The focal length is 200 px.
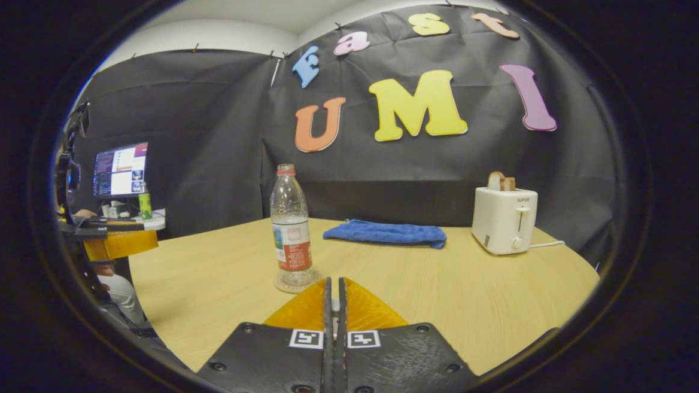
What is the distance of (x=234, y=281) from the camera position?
0.931 feet

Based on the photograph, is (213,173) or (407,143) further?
(213,173)

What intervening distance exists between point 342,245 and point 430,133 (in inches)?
21.40

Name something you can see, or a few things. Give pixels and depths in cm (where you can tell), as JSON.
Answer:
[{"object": "clear water bottle", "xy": [292, 232]}, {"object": "white toaster", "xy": [504, 220]}, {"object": "round coaster", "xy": [297, 283], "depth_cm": 28.7}, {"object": "blue cloth", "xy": [385, 233], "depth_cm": 53.5}]

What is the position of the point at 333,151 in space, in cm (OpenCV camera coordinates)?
(-7.6, -25.3, 93.5)

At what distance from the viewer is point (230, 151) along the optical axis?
112.8 cm

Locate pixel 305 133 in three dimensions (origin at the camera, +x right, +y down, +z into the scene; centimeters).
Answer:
(-24.3, -41.1, 105.3)

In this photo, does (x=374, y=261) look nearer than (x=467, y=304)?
No

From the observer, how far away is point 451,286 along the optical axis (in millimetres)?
260

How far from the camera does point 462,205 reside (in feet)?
2.035

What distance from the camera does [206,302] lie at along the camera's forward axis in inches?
7.81

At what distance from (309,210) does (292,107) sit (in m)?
0.784

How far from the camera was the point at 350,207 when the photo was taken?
89.5 centimetres

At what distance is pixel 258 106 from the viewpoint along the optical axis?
49.88 inches

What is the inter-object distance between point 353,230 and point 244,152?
1085 millimetres

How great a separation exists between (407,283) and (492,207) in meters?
0.297

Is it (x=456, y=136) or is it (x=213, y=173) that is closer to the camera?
(x=456, y=136)

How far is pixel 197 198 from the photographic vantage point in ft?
3.116
